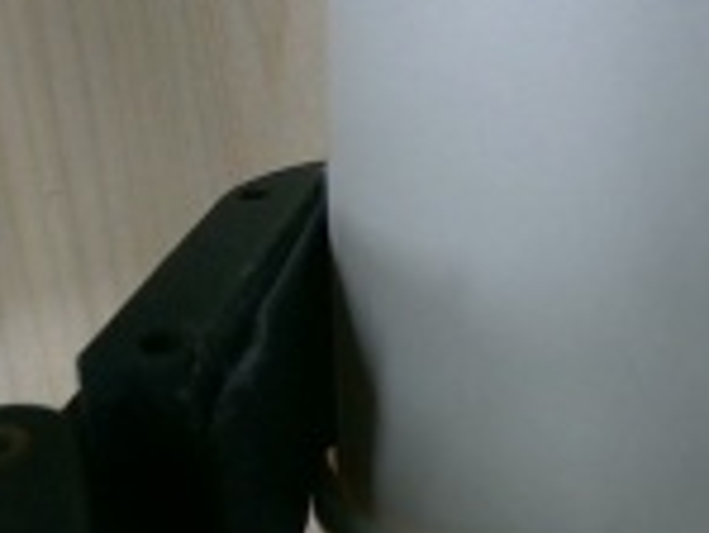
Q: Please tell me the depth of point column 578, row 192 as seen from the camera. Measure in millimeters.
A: Maybe 67 millimeters.
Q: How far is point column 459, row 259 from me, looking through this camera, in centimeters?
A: 7.1 centimeters, roughly.
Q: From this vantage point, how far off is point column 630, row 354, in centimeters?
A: 6.6 centimeters.
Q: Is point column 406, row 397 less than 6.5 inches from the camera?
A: Yes.
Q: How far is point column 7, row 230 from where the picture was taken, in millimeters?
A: Roughly 234 millimeters.
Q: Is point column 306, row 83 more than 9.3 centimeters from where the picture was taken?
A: Yes.
